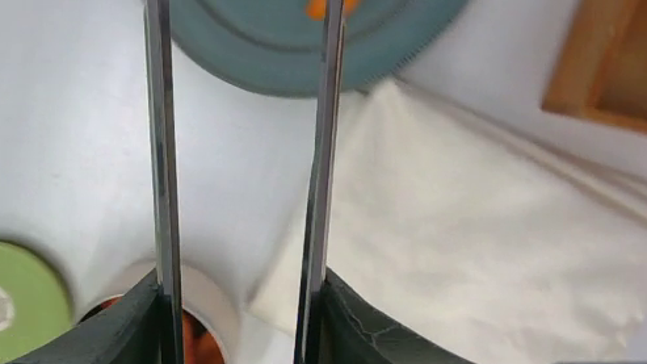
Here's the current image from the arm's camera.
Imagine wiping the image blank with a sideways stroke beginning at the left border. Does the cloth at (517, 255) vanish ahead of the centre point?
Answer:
no
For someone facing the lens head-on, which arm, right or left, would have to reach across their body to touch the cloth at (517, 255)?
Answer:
right
